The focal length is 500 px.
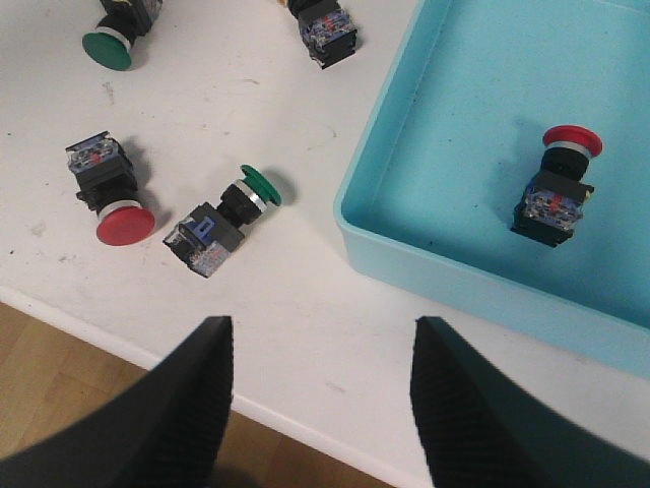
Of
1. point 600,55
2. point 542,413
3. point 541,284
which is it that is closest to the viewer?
point 542,413

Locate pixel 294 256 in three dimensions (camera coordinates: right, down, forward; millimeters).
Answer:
(-20, 17, 355)

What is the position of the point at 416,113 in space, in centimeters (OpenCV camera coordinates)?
(7.4, -9.2, 39.1)

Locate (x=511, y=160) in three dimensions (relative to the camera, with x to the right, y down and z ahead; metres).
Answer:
(0.141, -0.054, 0.374)

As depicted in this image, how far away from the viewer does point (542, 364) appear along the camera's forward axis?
327 mm

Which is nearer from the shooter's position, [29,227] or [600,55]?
[29,227]

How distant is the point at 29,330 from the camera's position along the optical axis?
3.569 ft

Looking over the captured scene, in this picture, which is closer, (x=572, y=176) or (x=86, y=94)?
(x=572, y=176)

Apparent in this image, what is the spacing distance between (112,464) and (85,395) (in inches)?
44.51

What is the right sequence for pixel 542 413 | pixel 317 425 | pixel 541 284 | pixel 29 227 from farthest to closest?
pixel 29 227, pixel 541 284, pixel 317 425, pixel 542 413

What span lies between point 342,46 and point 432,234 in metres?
0.166

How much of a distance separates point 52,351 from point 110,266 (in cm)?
86.6

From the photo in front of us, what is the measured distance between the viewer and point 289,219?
36.5cm

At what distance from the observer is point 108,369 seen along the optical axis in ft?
3.475

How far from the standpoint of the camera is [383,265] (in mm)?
298

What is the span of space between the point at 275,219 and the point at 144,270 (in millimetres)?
99

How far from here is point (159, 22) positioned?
16.89 inches

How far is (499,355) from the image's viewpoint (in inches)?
12.95

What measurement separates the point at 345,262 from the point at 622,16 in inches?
12.25

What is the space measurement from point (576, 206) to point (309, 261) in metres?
0.181

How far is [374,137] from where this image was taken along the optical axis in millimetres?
291

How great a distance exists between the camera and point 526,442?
67mm

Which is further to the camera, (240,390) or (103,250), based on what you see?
(103,250)
